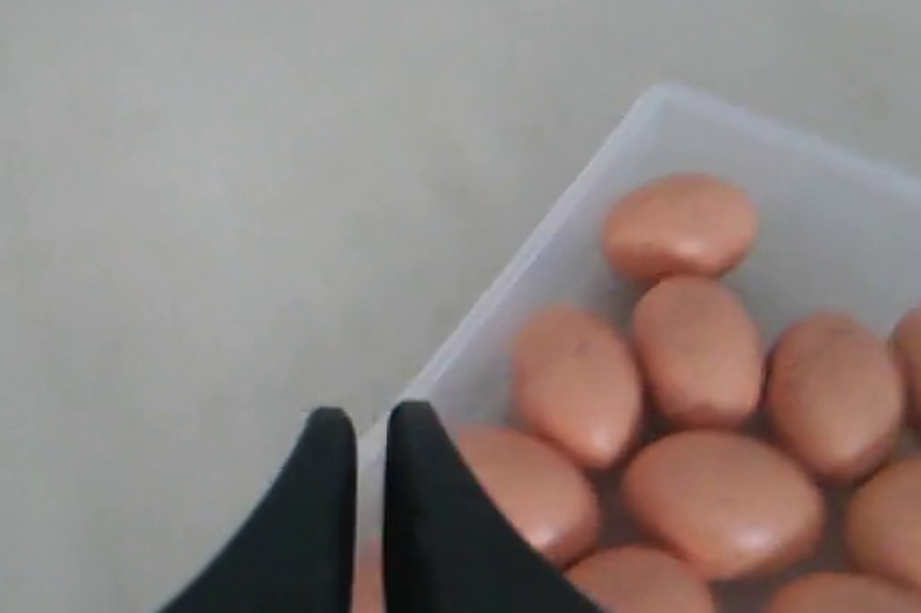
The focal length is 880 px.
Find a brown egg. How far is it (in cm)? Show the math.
Pixel: (715, 493)
Opposite edges: (684, 556), (769, 446)
Span in pixels = sqrt((769 - 684)^2 + (556 - 446)^2) = 139 px
Actual span ≈ 4.2 cm
Depth = focal length * actual span / span in pixels = 880 * 4.2 / 139 = 26.6 cm
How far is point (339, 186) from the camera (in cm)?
41.7
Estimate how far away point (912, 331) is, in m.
0.29
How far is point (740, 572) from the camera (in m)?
0.27
